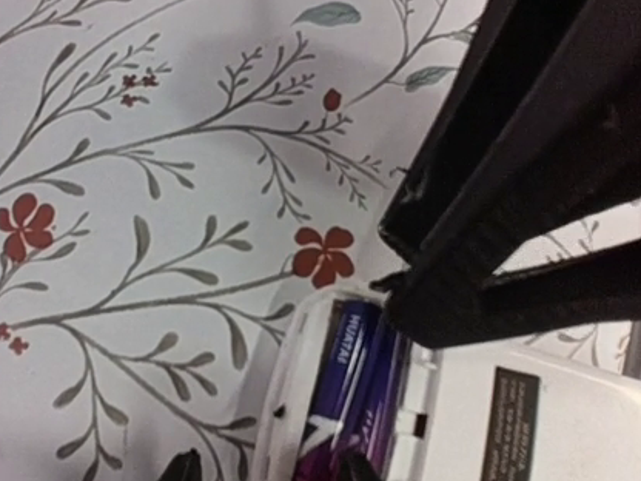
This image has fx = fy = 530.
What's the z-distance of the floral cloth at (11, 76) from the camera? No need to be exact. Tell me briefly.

The depth is 11 cm.

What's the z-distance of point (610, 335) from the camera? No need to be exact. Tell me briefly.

The depth is 17 cm.

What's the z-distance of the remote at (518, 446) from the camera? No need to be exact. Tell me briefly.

The depth is 12 cm.

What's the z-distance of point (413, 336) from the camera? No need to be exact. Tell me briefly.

The depth is 10 cm.

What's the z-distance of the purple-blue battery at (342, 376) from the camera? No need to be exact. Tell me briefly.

The depth is 11 cm.

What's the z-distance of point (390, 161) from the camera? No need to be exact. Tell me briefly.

The depth is 15 cm.

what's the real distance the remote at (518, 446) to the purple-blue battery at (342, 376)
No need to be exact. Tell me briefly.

It comes to 5 cm.

